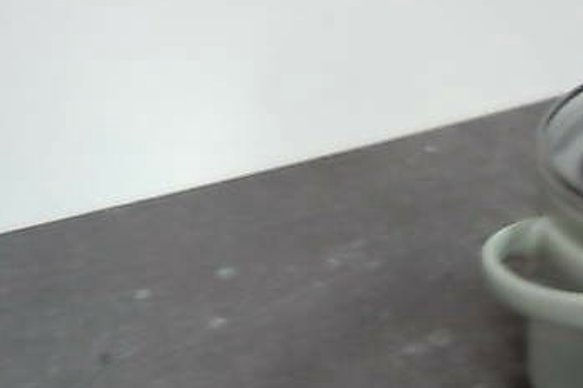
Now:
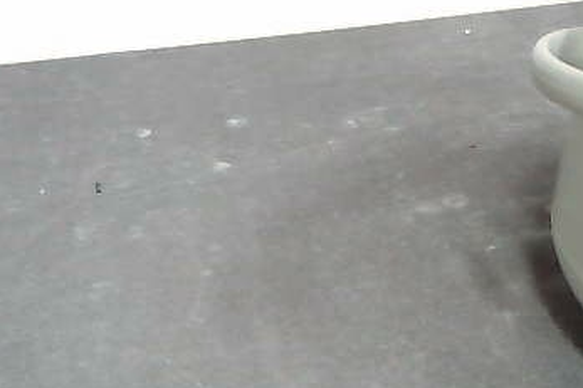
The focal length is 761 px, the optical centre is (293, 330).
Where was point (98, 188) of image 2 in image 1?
[105, 360]
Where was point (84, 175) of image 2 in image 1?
[91, 347]
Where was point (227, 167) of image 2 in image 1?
[223, 322]
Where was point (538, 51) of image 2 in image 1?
[485, 258]
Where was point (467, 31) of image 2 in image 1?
[430, 148]
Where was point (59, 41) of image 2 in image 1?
[53, 204]
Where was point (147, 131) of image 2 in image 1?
[144, 292]
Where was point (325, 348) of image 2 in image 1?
out of view
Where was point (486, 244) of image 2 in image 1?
[474, 383]
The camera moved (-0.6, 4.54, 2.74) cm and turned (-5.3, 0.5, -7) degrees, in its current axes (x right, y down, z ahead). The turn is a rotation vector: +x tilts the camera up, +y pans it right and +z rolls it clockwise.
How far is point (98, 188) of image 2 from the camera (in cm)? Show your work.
Same point in image 1: (105, 360)
Lens distortion: small
Corrected for the turn = (105, 360) rotated by (5.3, -0.5, 7) degrees = (100, 266)
Shift in y = 266 − 188 = 78 px
Pixels from centre = 266 − 330 = -64 px
Depth = (focal length × move down − pixels from centre × move ahead) ÷ shift = (761 × 4.54 − (-64) × 2.74) ÷ 78 = (3454.94 − (-175.36)) ÷ 78 = 3630.3 ÷ 78 = 46.5 cm
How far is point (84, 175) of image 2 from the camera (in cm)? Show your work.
Same point in image 1: (91, 347)
Lens distortion: small
Corrected for the turn = (91, 347) rotated by (5.3, -0.5, 7) degrees = (87, 251)
Shift in y = 251 − 175 = 76 px
Pixels from centre = 251 − 330 = -79 px
Depth = (focal length × move down − pixels from centre × move ahead) ÷ shift = (761 × 4.54 − (-79) × 2.74) ÷ 76 = (3454.94 − (-216.46)) ÷ 76 = 3671.4 ÷ 76 = 48.3 cm
